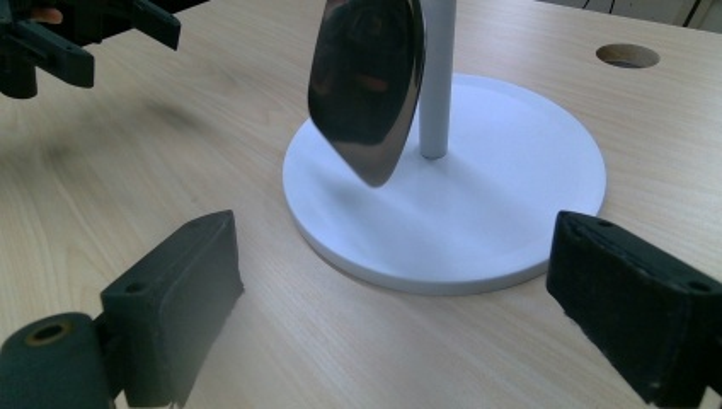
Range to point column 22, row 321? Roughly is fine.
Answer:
0.20 meters
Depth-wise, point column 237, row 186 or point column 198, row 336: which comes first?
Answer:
point column 198, row 336
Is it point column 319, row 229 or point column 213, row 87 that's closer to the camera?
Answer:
point column 319, row 229
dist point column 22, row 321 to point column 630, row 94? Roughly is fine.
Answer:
0.43 meters
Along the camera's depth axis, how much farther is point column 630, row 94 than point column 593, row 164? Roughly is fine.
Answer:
0.06 meters
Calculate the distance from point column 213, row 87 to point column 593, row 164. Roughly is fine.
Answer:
0.34 meters
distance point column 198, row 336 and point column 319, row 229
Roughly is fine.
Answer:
0.14 meters
